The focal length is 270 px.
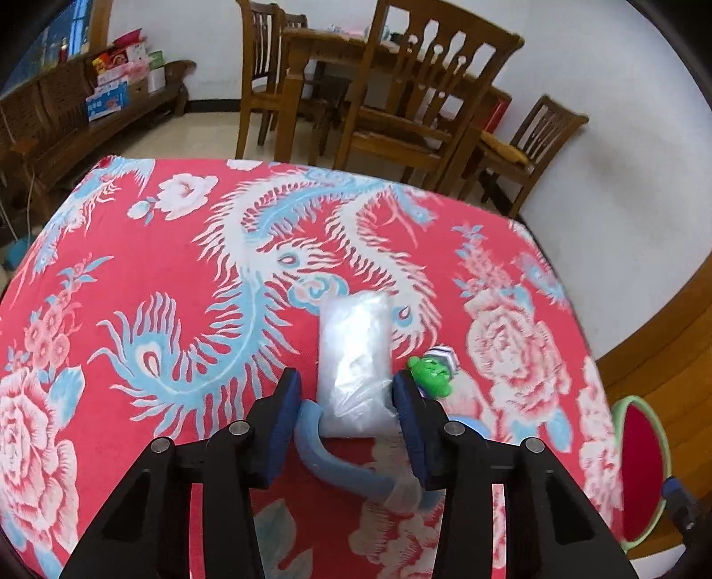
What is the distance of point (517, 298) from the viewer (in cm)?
22.2

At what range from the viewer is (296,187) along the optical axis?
0.23 metres

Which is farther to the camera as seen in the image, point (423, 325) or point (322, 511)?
point (423, 325)

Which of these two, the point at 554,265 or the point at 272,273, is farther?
the point at 554,265

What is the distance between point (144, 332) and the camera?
121mm

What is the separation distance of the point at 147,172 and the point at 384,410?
30.5 centimetres

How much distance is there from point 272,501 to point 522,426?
0.515 ft

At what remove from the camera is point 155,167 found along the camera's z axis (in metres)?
0.21

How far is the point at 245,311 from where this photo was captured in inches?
5.80

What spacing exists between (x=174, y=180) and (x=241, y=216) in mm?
99

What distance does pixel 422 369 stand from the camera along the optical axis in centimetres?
13.6

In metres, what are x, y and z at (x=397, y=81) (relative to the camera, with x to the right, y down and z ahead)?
(0.135, -0.642, 0.590)

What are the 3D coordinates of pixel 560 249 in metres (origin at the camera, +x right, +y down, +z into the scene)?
(1.111, -0.293, 1.114)

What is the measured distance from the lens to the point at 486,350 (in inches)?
6.86

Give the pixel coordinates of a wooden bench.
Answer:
(58, 115)

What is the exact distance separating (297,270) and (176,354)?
3.60 inches

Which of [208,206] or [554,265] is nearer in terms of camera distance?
[208,206]

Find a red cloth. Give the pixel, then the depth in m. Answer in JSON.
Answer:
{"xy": [156, 275], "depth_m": 0.144}

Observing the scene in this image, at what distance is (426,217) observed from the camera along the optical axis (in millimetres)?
256
